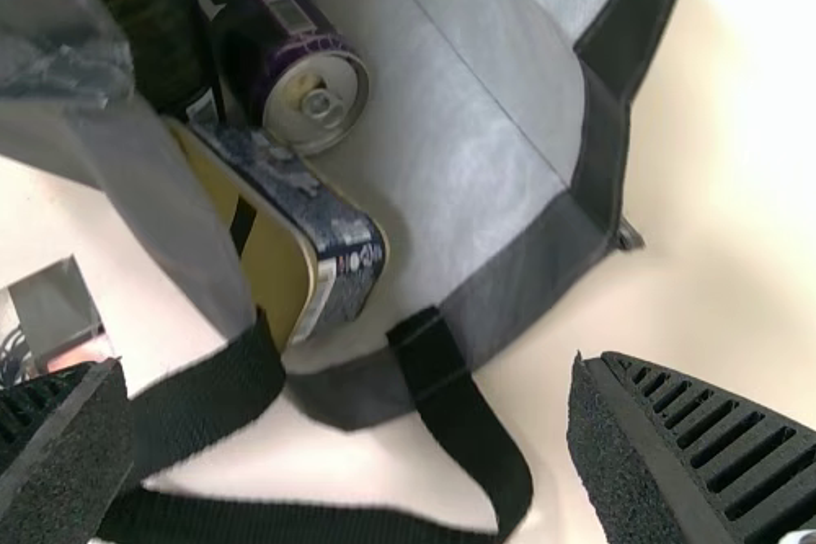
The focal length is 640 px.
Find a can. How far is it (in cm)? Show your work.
Pixel: (294, 74)
Opposite edges: (224, 75), (312, 2)
Size in pixels = √((312 - 224)² + (75 - 2)²) = 114 px
Actual size ≈ 4.9 cm
Distance = focal length · actual size / size in pixels = 640 · 4.9 / 114 = 27.5 cm
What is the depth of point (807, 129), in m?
0.302
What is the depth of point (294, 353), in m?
0.264
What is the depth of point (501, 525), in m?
0.236
